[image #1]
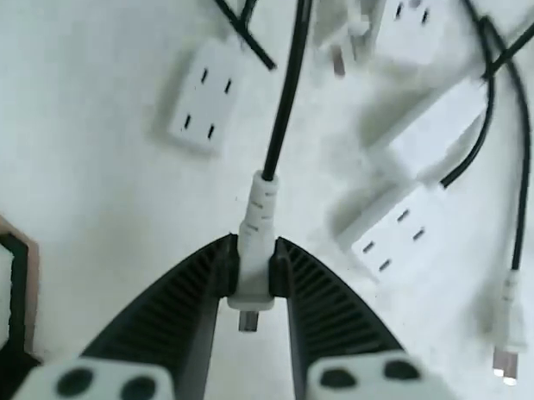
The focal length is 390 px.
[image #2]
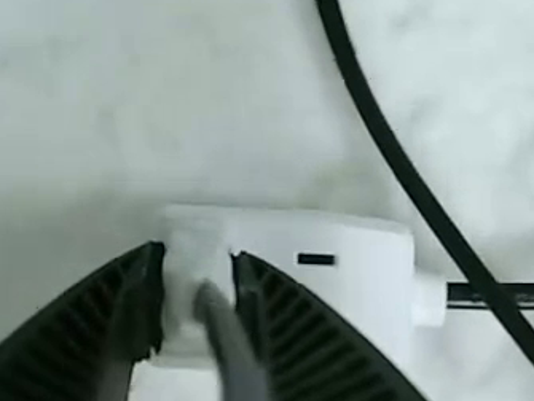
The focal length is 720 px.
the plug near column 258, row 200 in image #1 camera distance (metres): 0.12
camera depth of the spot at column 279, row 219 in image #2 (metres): 0.14
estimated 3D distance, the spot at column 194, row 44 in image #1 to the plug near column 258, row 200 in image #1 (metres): 0.12
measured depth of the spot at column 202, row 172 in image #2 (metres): 0.15
